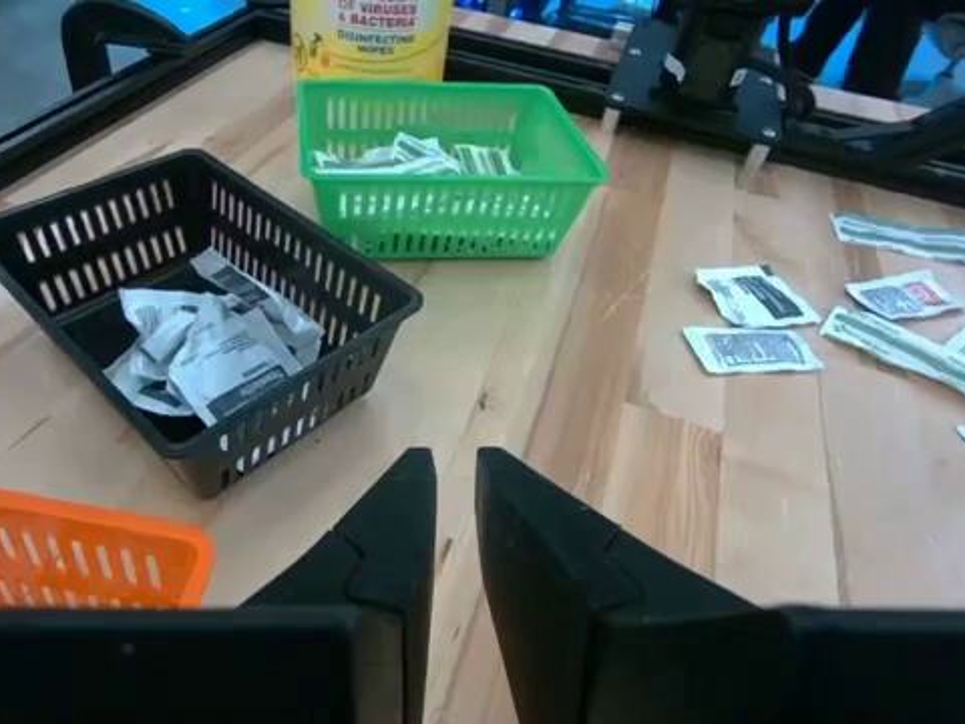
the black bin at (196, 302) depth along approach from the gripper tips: 18 cm
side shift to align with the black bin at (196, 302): Left 10 cm
